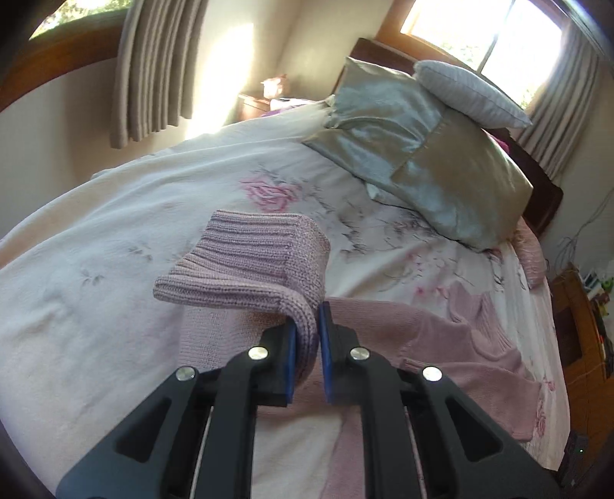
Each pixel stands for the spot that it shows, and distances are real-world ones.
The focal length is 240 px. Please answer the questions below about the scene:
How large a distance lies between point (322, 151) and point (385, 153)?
167 millimetres

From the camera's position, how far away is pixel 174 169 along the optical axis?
0.343m

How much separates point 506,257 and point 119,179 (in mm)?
1083

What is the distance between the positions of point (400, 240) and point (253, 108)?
135.9 centimetres

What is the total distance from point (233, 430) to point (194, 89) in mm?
1144

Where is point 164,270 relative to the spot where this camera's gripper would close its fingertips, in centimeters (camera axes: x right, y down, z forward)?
(-16.0, -1.5, 9.9)

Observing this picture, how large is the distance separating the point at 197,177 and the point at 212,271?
0.304 m

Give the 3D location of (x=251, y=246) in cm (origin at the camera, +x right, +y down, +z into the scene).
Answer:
(-3.1, -0.3, 12.5)

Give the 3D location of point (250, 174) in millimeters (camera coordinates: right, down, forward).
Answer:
(-107, -142, 408)

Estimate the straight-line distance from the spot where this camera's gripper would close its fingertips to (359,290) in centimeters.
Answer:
20.9

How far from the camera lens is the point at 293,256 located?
12.3 centimetres

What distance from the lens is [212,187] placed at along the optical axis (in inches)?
13.68

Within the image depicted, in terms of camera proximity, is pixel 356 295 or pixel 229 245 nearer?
pixel 229 245

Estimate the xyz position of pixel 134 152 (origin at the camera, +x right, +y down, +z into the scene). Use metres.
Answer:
(-0.701, -0.400, 0.696)

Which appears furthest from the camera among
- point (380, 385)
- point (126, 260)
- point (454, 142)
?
point (454, 142)

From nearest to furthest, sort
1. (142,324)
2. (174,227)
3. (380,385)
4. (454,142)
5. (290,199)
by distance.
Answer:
(380,385), (142,324), (174,227), (290,199), (454,142)

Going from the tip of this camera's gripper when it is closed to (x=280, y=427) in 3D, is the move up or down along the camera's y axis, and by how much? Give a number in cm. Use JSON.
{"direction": "down", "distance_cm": 14.1}

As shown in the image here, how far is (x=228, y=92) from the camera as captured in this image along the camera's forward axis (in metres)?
1.085

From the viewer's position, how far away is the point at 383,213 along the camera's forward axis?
540 mm

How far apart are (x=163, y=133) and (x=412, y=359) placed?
114.7cm

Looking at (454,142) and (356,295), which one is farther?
(454,142)

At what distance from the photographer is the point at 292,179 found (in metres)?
0.448

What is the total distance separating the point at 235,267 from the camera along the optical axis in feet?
0.387

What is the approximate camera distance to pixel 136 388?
5.88 inches

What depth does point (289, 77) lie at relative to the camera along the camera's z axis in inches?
54.77

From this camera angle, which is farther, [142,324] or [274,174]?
[274,174]

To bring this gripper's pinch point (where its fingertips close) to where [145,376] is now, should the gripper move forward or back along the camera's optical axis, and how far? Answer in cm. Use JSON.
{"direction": "forward", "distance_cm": 3.0}
